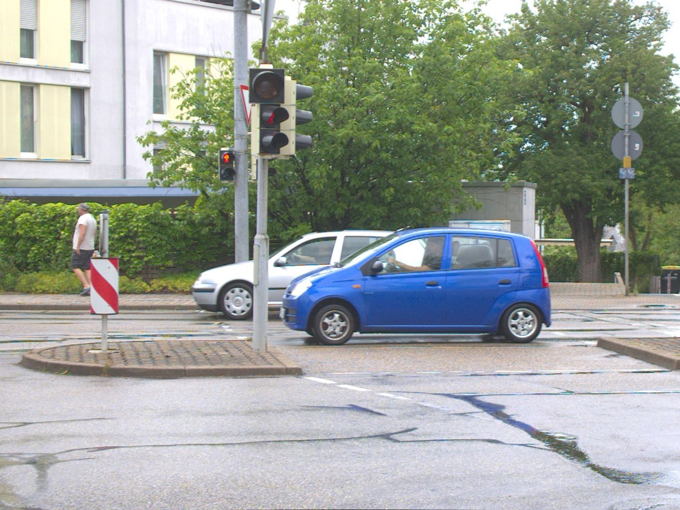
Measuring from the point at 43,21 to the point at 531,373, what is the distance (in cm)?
3092

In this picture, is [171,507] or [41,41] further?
[41,41]

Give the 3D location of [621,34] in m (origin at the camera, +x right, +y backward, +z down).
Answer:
(9.90, -51.12, -7.71)

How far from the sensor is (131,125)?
45898mm

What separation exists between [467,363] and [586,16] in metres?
36.2

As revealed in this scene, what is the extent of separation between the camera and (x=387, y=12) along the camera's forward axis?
27.9m

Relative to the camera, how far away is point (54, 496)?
8464 mm

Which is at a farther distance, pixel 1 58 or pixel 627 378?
pixel 1 58

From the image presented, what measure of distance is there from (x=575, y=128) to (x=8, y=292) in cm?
3053

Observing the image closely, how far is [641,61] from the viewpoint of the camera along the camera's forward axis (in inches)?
1933

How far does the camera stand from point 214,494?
27.9 ft

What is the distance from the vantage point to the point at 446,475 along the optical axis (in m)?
9.35

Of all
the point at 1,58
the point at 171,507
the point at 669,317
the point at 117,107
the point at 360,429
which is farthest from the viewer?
the point at 117,107

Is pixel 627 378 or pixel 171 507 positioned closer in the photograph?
pixel 171 507

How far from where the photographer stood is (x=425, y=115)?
2905 cm

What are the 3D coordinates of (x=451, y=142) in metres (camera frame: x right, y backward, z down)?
(2.12, -27.75, -2.13)

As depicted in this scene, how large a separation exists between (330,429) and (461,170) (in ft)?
56.3

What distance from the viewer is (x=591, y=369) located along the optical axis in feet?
51.3

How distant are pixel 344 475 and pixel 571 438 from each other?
2373 mm

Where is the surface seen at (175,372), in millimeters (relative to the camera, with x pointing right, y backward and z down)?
(-1642, -14543, 1162)

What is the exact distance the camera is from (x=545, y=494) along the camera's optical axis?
28.5 ft

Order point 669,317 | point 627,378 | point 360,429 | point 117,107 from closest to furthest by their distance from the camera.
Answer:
point 360,429, point 627,378, point 669,317, point 117,107

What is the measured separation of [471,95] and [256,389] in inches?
612
